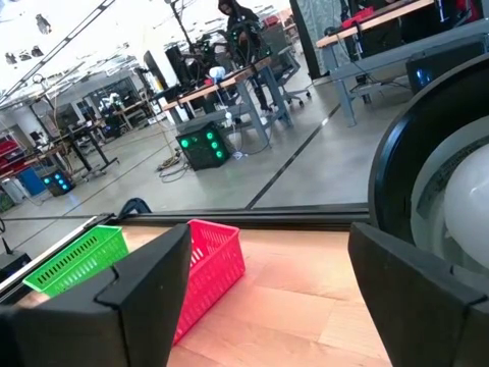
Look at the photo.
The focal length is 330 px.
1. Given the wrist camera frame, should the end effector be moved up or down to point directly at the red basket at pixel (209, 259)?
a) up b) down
b)
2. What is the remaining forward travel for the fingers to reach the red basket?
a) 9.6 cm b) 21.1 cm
b)
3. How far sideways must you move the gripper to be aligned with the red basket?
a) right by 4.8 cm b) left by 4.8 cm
b)
